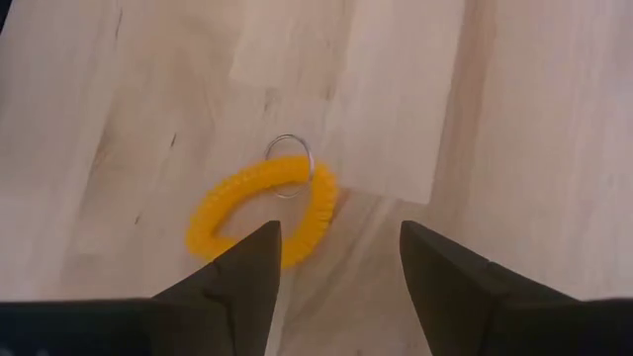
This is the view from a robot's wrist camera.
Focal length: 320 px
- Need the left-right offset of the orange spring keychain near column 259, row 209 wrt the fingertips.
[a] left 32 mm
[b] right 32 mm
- [a]
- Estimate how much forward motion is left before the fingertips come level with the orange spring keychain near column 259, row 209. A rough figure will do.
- 21 mm
